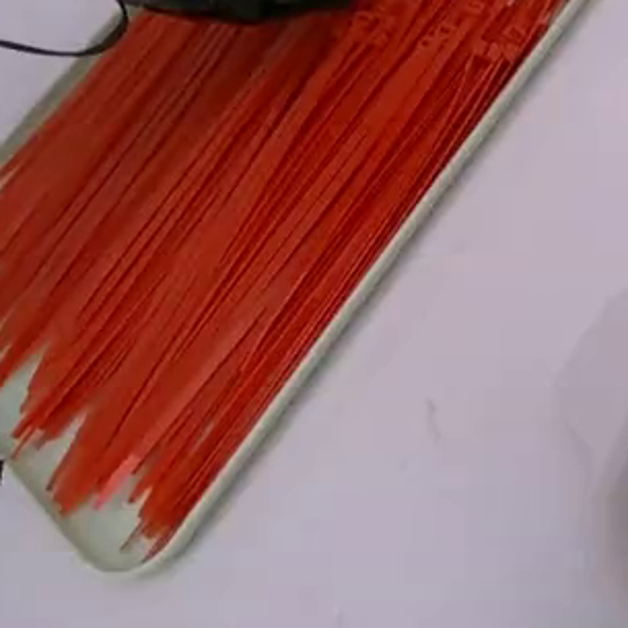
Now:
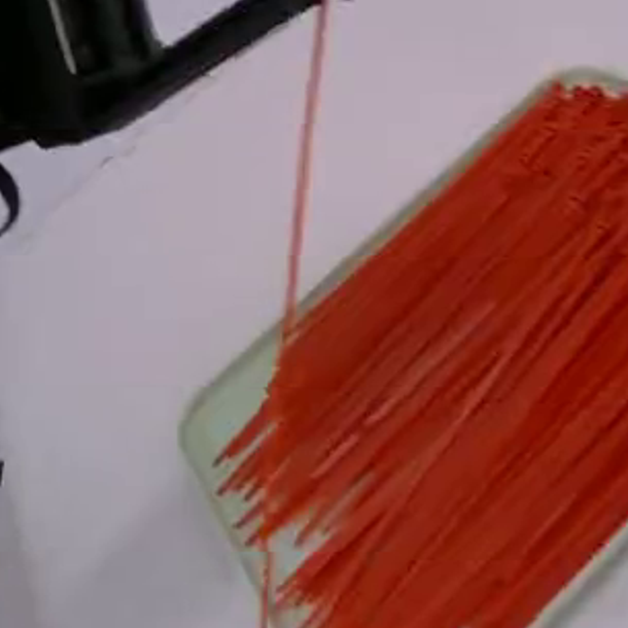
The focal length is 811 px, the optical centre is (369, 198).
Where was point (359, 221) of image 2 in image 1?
[65, 45]
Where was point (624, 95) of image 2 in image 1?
out of view
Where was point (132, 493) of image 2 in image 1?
out of view
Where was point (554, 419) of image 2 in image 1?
[279, 207]
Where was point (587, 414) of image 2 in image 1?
[310, 197]
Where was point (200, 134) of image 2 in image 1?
out of view
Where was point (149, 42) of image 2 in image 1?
moved
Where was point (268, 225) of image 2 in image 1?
out of view
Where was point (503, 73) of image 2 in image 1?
out of view
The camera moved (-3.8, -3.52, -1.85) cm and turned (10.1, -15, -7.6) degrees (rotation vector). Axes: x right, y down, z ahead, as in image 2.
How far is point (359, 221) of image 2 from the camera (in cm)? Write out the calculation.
Match in image 1: (65, 45)
Lens distortion: small
Without the rotation = (65, 45) rotated by (-10.1, 15, 7.6) degrees = (305, 172)
Shift in x = 305 − 359 = -54 px
Pixels from centre = 305 − 369 = -64 px
Depth = (focal length × move right − pixels from centre × move ahead) / shift = (811 × (-3.8) − (-64) × (-1.85)) / (-54) = (-3081.8 − 118.4) / (-54) = -3200.2 / (-54) = 59.3 cm
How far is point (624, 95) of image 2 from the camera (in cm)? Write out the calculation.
Match in image 1: out of view, so can't triangulate
Depth by eye ≈ 53.1 cm
